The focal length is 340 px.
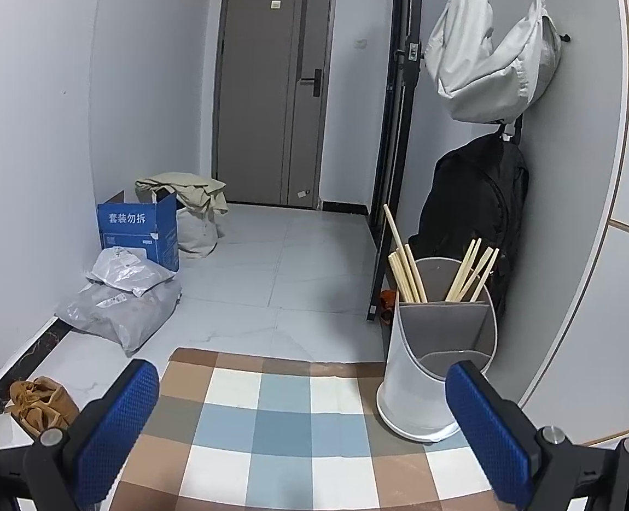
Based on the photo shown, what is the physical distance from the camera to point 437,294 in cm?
33.0

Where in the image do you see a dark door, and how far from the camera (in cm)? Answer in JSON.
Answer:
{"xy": [277, 84], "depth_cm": 210.7}

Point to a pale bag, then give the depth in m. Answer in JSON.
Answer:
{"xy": [493, 57], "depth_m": 0.350}

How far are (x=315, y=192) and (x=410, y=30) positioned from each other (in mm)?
1666

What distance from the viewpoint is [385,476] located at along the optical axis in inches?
10.17

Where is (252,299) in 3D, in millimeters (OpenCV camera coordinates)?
(-234, 166, 1261)

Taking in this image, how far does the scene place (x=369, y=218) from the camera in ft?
7.478

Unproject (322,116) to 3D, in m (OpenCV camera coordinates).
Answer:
(0.061, -0.963, 2.190)

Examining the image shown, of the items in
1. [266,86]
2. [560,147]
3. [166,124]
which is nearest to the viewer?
[560,147]

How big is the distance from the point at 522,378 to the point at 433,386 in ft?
1.026

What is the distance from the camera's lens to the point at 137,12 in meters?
1.050

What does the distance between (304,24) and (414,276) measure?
2.284 meters

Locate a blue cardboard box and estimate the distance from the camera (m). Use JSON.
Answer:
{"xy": [137, 231], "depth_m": 1.123}

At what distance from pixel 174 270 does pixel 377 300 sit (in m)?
0.841

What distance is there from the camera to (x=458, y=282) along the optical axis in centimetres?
32.2

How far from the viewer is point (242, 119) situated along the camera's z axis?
2.215 m

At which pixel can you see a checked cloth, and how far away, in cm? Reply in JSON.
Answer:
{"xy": [290, 450], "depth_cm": 28.0}

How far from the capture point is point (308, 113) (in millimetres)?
2187

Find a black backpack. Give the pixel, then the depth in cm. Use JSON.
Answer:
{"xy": [476, 210], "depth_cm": 46.8}

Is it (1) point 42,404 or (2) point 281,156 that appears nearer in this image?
(1) point 42,404

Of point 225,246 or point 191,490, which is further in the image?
point 225,246

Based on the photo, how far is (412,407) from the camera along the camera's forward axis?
28.2cm
